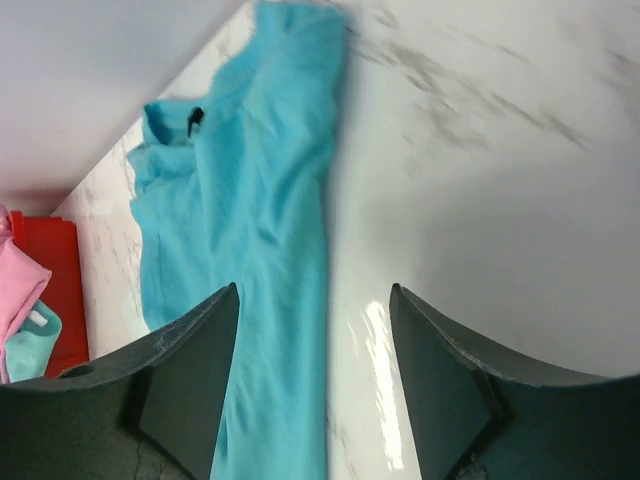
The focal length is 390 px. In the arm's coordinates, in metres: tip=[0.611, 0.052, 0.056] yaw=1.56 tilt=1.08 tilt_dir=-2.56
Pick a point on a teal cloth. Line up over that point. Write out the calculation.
Teal cloth: pixel (227, 209)
Where the gripper would land: (371, 285)
Offset right in the image ≈ -0.095 m
Offset up in the image ≈ 0.036 m
Image right, in the arm's axes = (cos(yaw), sin(yaw)) = (cos(1.56), sin(1.56)) = (0.011, 1.000)
Image up, in the arm's axes = (-sin(yaw), cos(yaw)) = (-1.000, 0.011)
Move = offset right × image right + offset up × image up = -0.095 × (0.011, 1.000) + 0.036 × (-1.000, 0.011) = (-0.037, -0.095) m
New position = tip + move = (0.611, 0.052) + (-0.037, -0.095) = (0.574, -0.043) m
Length of the move = √((-0.037)² + (-0.095)²) = 0.102 m
Lined up before the move (within 0.02 m)? 0.102 ≥ 0.02, so no
